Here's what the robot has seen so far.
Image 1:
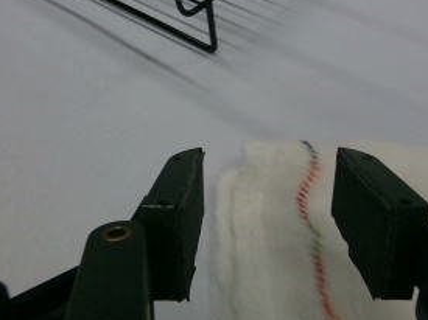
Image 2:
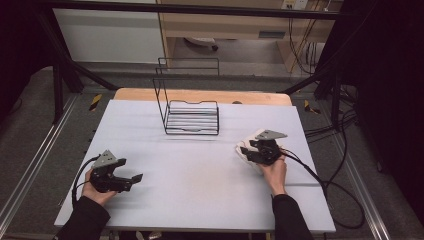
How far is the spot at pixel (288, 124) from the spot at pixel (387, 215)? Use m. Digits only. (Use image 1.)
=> 0.107
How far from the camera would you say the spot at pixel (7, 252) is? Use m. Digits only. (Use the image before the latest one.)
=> 0.146
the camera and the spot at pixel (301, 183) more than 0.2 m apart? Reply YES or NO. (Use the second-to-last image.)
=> NO.
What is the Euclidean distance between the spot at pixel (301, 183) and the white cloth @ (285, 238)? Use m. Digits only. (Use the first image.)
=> 0.027
